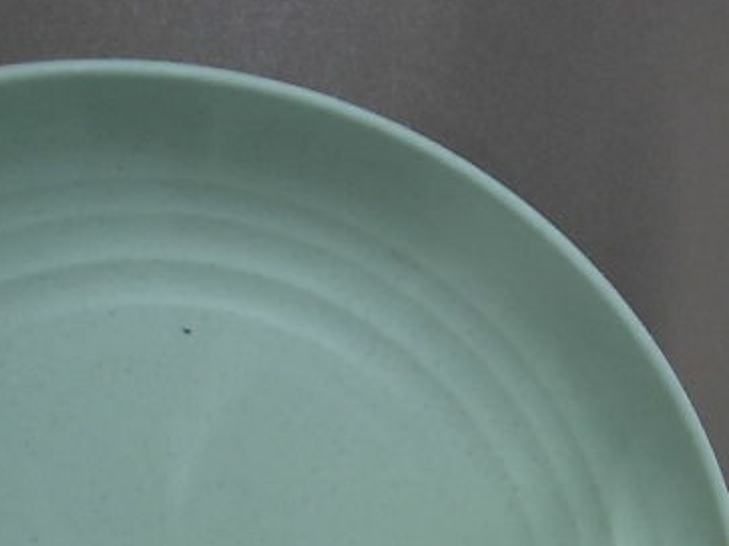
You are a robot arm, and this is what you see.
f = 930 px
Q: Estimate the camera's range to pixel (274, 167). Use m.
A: 0.174 m
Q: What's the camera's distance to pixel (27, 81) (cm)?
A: 15.6 cm
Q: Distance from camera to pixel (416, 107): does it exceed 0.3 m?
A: nope
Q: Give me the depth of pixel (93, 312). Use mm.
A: 177 mm
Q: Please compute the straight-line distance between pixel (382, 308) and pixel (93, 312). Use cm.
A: 5.6 cm
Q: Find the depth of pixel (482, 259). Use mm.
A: 179 mm
